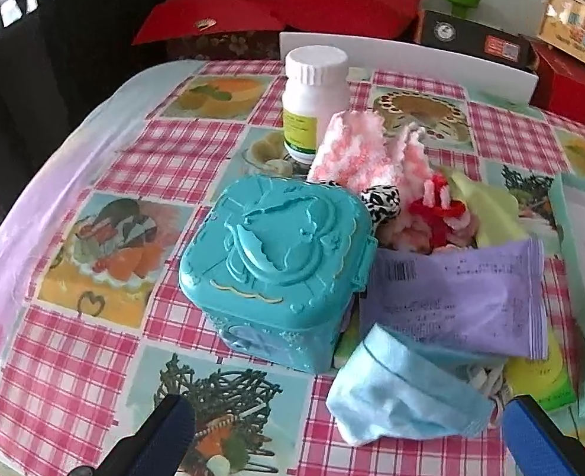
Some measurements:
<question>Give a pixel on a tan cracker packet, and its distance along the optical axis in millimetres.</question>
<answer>I don't see a tan cracker packet.</answer>
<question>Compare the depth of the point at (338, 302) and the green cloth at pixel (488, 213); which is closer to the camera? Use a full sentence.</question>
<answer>Weighing the point at (338, 302) against the green cloth at pixel (488, 213) for camera distance, the nearer is the point at (338, 302).</answer>
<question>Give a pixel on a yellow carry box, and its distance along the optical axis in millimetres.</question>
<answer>I don't see the yellow carry box anywhere in the frame.</answer>
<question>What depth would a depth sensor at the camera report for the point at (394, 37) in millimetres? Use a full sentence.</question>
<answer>The photo places the point at (394, 37) at a depth of 479 mm.</answer>
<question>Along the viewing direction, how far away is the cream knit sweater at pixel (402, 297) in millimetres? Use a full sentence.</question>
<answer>I don't see the cream knit sweater anywhere in the frame.</answer>
